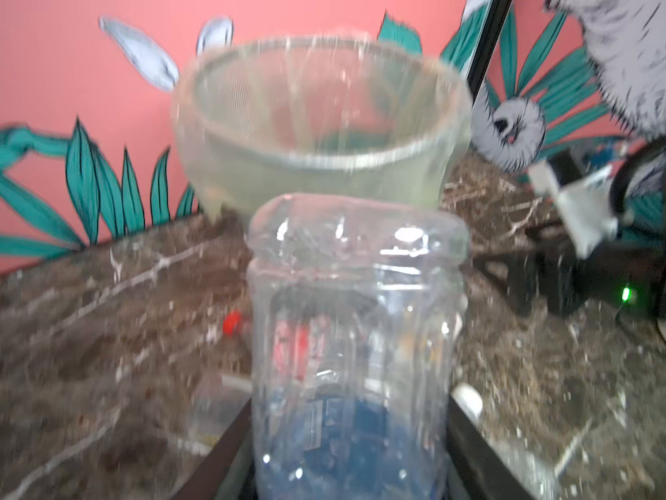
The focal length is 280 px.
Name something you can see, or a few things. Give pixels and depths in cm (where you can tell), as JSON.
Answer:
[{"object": "clear plastic bottle", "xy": [354, 303]}, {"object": "bin", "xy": [324, 160], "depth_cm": 19.6}]

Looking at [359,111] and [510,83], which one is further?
[510,83]

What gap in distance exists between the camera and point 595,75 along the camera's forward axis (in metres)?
0.502

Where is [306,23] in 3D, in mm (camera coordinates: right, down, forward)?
(-44, -366, 477)

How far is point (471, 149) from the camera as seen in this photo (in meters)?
0.717

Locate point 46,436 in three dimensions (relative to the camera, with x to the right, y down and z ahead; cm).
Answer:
(-32.7, 20.0, 34.7)

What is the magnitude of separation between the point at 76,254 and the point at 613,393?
846 millimetres

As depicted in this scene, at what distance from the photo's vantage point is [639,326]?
0.422 meters

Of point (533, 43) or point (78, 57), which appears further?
point (533, 43)

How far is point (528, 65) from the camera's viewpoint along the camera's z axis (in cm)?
59.9

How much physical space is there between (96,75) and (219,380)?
420 mm

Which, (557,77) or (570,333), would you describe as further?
(557,77)

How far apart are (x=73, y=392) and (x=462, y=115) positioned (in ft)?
1.760

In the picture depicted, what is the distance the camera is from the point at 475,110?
753mm

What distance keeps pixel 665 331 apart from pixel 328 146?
1.922ft

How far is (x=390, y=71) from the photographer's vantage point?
0.346 meters

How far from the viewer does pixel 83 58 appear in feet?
1.255

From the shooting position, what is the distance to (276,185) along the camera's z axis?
0.693 feet
